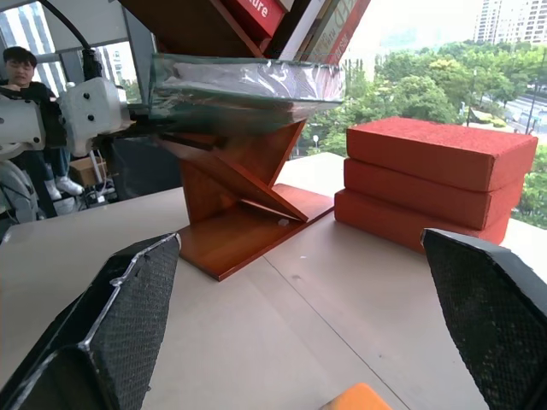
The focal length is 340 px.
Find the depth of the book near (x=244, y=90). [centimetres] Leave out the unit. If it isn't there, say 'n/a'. 27.1
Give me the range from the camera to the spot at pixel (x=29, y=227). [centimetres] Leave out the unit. 67.6
